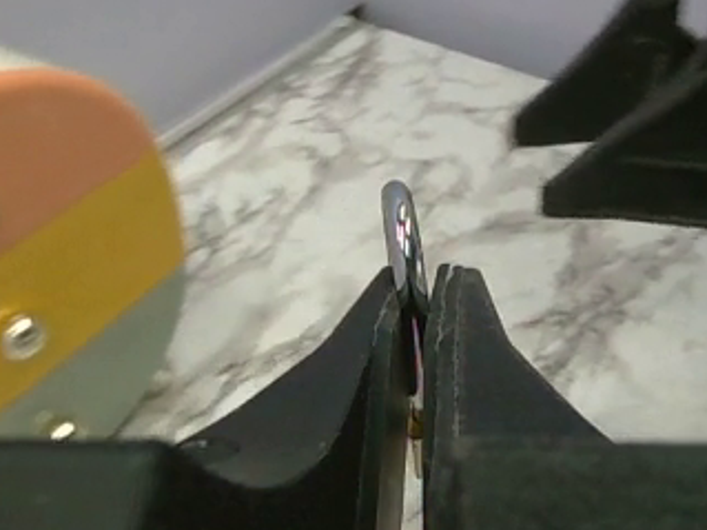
### What's the z-distance of the point at [56, 167] from the camera? Roughly is fine.
0.42 meters

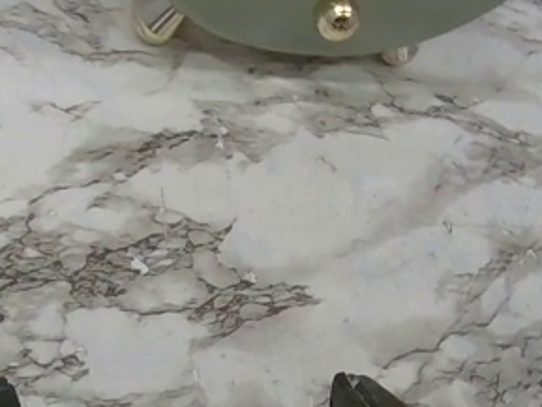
### What's the z-distance of the point at [406, 274] from the camera? Roughly is fine.
0.40 meters

